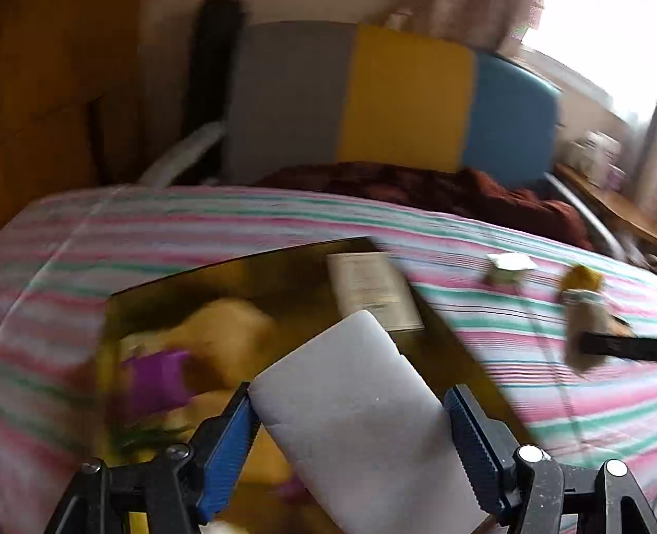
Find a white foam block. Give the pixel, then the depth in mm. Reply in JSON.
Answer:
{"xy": [370, 439], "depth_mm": 97}

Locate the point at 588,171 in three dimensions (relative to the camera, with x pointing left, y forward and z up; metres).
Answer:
(-1.134, 1.028, 0.469)

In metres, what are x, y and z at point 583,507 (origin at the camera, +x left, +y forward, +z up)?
(-0.065, 0.044, -0.060)

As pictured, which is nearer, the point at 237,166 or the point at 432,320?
the point at 432,320

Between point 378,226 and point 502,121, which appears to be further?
point 502,121

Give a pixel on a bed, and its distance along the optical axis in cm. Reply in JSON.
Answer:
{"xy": [197, 229], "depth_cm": 42.0}

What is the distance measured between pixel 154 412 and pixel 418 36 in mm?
1110

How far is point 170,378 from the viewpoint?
0.190 metres

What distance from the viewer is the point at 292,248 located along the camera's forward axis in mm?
313

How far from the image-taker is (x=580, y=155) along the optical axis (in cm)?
107.8

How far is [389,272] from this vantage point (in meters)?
0.291

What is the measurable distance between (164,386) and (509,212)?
0.749 metres

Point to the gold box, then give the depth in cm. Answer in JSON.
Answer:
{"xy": [157, 292], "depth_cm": 26.9}

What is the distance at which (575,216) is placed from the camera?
55.9 cm

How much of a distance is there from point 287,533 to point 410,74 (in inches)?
42.38

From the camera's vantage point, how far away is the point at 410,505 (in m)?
0.087

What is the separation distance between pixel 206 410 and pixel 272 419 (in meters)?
0.113

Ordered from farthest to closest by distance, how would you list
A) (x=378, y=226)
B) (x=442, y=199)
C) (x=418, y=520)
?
(x=442, y=199), (x=378, y=226), (x=418, y=520)

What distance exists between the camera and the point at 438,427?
98 mm

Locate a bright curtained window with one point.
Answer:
[609, 26]

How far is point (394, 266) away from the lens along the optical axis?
0.982 ft
